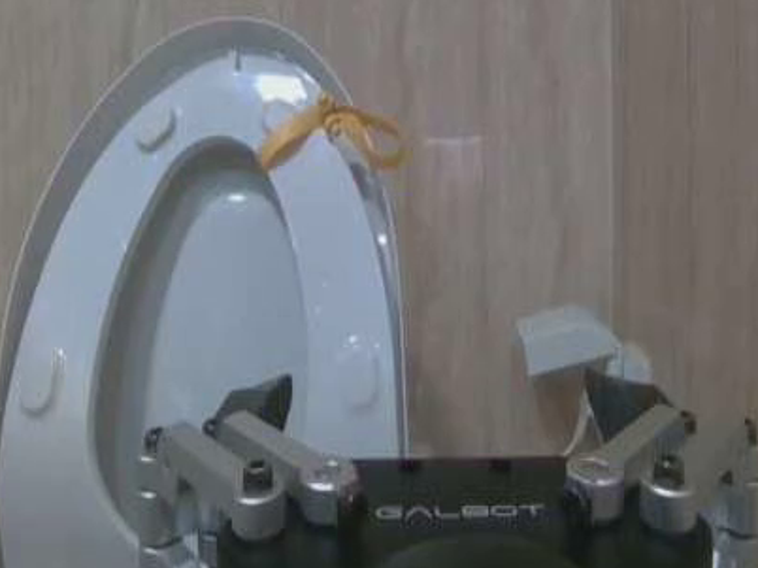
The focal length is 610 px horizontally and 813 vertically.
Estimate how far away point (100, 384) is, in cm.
58.4
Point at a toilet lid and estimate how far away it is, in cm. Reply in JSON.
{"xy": [183, 276], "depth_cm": 64.2}
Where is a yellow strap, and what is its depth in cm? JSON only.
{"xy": [327, 116], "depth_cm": 61.8}
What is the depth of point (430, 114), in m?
0.911
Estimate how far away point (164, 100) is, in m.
0.646
